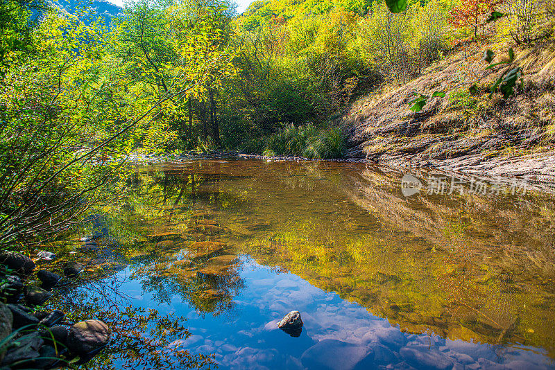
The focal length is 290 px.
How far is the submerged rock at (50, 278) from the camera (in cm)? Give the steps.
Edges: (37, 276), (60, 276)
True size: about 28.5 cm
Size in pixels = 60 - 37 = 23 px
Distance = focal length * true size / size in pixels = 290 * 28.5 / 23 = 359.3 cm
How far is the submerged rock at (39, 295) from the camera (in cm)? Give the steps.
Edges: (25, 295), (51, 295)
True size: about 28.3 cm
Size in pixels = 51 - 25 = 26 px
Distance = focal length * true size / size in pixels = 290 * 28.3 / 26 = 315.7 cm
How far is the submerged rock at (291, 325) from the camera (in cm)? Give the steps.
Edges: (293, 310), (294, 337)
True size: about 25.5 cm
Size in pixels = sqrt((294 - 293)^2 + (337 - 310)^2) = 27 px
Distance = focal length * true size / size in pixels = 290 * 25.5 / 27 = 273.9 cm
